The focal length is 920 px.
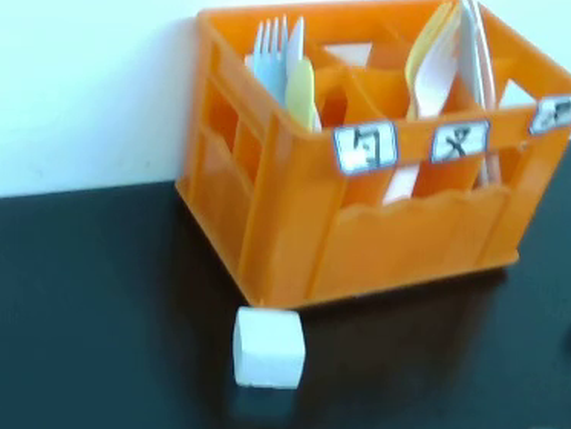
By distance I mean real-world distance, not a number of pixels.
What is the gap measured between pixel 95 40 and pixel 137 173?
11.2 centimetres

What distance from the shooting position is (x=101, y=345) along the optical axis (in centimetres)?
53.0

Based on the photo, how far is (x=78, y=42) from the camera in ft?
1.891

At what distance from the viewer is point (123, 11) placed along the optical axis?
0.577 m

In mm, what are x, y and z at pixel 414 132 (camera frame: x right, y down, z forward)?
(73, -47, 538)

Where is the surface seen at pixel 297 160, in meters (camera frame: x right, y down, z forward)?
(0.007, -0.030, 0.512)

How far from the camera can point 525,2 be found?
71.4 centimetres

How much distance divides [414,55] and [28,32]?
0.781 ft

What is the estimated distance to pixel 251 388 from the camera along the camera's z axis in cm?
52.5

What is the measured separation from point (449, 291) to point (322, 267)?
11.0 centimetres

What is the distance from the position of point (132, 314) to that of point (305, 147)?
15.0 cm

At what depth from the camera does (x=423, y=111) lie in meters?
0.586

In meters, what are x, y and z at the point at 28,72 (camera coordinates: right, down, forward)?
(-0.160, -0.089, 0.575)

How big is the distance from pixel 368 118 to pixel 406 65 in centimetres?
6.2

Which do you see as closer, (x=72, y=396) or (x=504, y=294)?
(x=72, y=396)

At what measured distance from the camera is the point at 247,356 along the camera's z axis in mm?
516

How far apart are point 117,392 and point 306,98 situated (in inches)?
7.97

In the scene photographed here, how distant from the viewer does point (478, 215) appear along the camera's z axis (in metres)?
0.618

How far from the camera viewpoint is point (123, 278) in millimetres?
581
